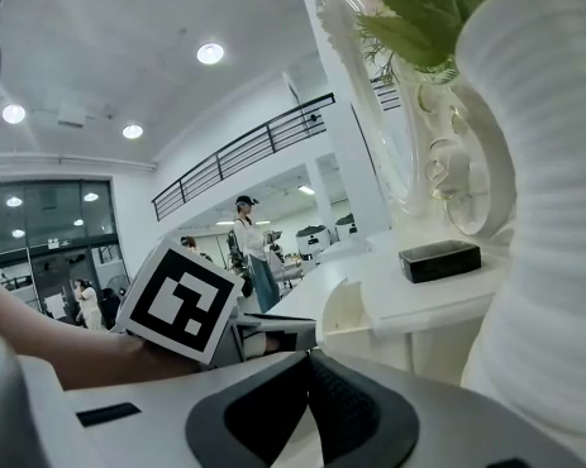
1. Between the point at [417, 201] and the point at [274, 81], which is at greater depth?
The point at [274, 81].
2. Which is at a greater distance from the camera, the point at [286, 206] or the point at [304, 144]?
The point at [286, 206].
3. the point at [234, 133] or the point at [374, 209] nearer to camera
The point at [374, 209].
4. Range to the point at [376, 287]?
Approx. 0.5 feet.
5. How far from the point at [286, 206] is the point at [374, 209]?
Approx. 11.9 feet.
